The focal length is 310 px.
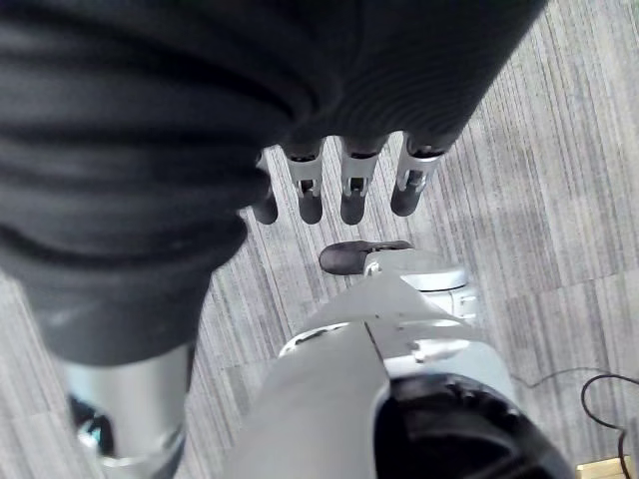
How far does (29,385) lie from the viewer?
2.585 ft

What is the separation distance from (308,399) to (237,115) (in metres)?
0.085

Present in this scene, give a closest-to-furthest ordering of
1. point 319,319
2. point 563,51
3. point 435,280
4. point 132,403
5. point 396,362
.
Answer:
point 132,403, point 396,362, point 319,319, point 435,280, point 563,51

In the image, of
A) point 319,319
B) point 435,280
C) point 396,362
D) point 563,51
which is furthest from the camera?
point 563,51

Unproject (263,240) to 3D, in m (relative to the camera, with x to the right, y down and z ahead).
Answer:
(-0.084, -0.027, 0.631)

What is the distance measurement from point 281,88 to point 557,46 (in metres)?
0.691

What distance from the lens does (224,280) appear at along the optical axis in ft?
2.151

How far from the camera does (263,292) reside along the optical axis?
2.123 ft

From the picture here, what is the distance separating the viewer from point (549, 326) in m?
0.587

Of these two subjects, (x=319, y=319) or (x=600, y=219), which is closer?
(x=319, y=319)

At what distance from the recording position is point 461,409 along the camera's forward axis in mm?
84

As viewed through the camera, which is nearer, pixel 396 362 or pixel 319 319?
pixel 396 362

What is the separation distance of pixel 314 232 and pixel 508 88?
407 mm

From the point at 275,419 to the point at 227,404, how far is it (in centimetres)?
67.8

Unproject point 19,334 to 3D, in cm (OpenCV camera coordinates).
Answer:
(-68.9, 19.4, 76.2)

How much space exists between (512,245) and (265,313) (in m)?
0.483

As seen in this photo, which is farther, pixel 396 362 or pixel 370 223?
pixel 370 223

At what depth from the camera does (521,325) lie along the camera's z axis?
593mm

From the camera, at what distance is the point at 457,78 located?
7.3 centimetres

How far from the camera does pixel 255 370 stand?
67.3 cm

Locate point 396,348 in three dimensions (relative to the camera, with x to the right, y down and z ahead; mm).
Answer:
(32, 33, 110)

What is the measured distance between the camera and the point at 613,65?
0.506 m

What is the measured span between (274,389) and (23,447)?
1.131 meters
